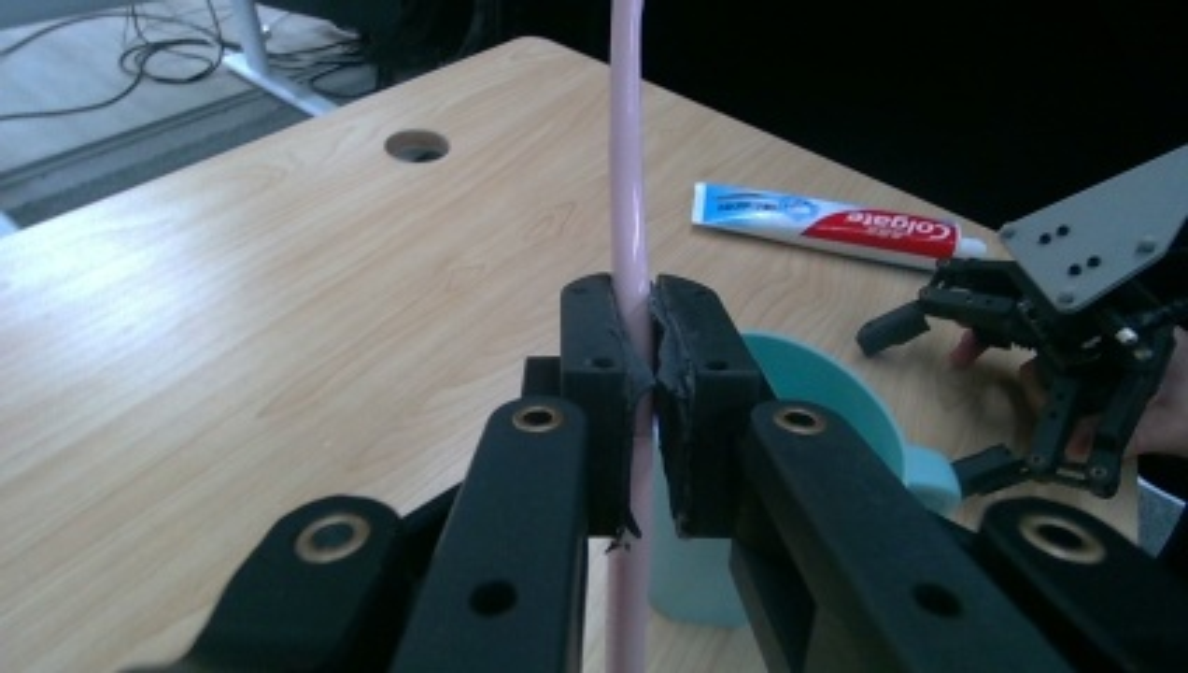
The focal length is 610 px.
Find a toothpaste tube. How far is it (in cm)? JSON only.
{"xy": [875, 234], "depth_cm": 42.9}
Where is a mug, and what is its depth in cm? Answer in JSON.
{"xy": [690, 587], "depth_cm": 22.4}
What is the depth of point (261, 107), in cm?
161.3
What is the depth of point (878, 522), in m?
0.060
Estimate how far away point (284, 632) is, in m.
0.050
